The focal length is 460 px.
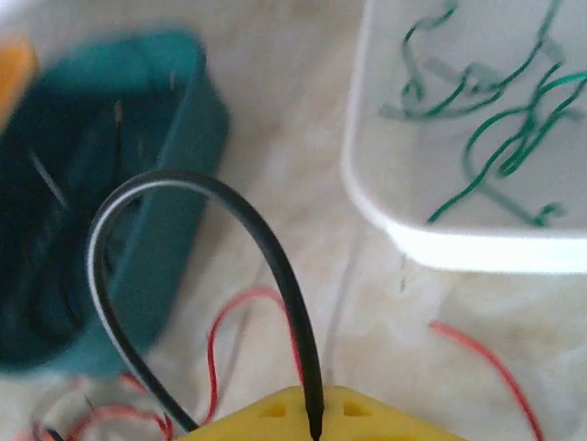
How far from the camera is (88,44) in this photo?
1.164 feet

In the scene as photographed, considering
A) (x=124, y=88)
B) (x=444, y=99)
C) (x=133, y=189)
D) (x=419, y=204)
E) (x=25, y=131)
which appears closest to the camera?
(x=133, y=189)

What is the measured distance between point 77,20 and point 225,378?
1.508ft

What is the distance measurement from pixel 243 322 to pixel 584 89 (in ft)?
0.79

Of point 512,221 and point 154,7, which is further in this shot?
point 154,7

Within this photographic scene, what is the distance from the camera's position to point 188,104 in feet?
0.92

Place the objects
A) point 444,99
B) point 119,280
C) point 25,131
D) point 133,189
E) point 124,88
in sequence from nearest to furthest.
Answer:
point 133,189 < point 119,280 < point 444,99 < point 25,131 < point 124,88

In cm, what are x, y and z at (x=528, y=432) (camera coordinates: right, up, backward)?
(10.3, -9.3, -19.4)

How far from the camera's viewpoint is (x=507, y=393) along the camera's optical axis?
0.20 meters

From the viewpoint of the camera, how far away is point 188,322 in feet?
0.93

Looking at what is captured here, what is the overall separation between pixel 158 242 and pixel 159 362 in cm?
7.5

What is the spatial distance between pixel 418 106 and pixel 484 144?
0.171 feet

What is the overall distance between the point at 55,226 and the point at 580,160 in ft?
1.18

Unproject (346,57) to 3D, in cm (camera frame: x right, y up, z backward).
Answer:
(4.0, 12.2, -34.8)

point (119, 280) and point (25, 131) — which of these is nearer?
point (119, 280)

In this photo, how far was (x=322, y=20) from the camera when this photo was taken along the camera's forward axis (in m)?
0.38

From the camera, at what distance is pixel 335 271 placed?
266 millimetres

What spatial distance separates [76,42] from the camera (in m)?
0.50

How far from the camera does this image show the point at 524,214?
0.785ft

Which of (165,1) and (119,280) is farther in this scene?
(165,1)

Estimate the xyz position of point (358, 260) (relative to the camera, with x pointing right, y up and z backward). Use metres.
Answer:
(0.038, -0.023, -0.264)

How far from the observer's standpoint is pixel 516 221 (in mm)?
239

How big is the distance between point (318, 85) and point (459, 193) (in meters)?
0.14
